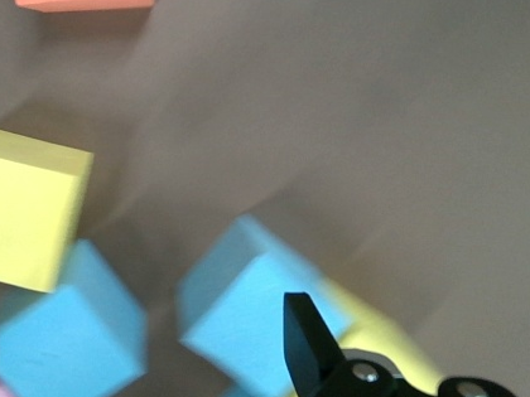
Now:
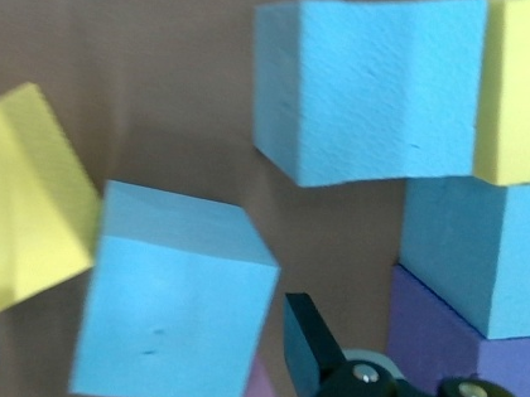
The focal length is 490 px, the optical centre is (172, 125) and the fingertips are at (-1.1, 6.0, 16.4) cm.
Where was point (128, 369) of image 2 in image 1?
[17, 363]
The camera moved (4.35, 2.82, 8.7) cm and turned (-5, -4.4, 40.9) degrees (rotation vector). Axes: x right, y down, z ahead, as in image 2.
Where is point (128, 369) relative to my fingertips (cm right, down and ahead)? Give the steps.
Same point in image 1: (17, 363)
Lens distortion: small
Without the rotation = (17, 363) rotated by (5, 4.4, -40.9) degrees = (228, 342)
Shift in x = 228 − 128 = 100 px
Pixels from centre = 228 − 172 = 56 px
Depth = (focal length × move right − pixels from centre × move ahead) / shift = (490 × 4.35 − 56 × 8.7) / 100 = (2131.5 − 487.2) / 100 = 1644.3 / 100 = 16.4 cm
Right of the camera = (x − centre x) × depth / focal length = (128 − 172) × 16.4 / 490 = -1.5 cm
Down from the camera = (y − centre y) × depth / focal length = (369 − 125) × 16.4 / 490 = 8.2 cm
Offset = (right, down, depth) − fingertips = (-1.5, 8.2, 16.4) − (-1.1, 6.0, 16.4) = (-0.4, 2.2, 0.0) cm
Between the fingers? no
